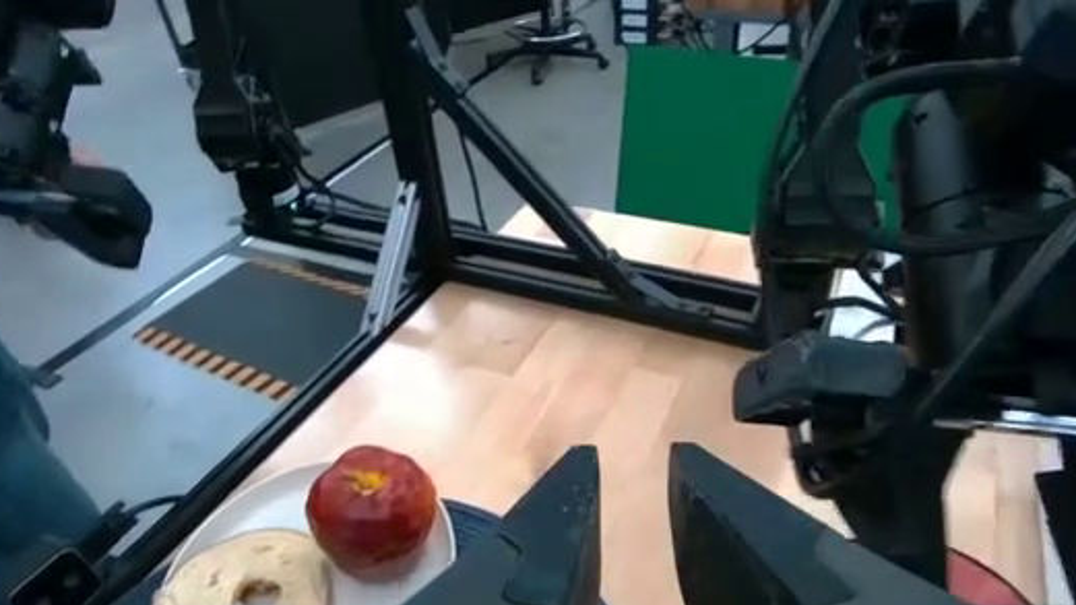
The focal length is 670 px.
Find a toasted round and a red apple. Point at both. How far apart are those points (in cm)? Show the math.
Toasted round: pixel (263, 570), depth ~ 42.5 cm
Red apple: pixel (372, 494), depth ~ 38.5 cm
Difference in the image plane ~ 9.9 cm
Depth difference = 42.5 - 38.5 = 4.0 cm
Distance = sqrt(difference in the image plane**2 + depth difference**2) = sqrt(9.9**2 + 4.0**2) = 10.7 cm
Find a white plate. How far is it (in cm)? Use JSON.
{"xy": [267, 506], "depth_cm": 47.9}
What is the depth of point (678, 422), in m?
0.554
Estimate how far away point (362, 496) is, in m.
0.383
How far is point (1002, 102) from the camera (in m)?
0.204
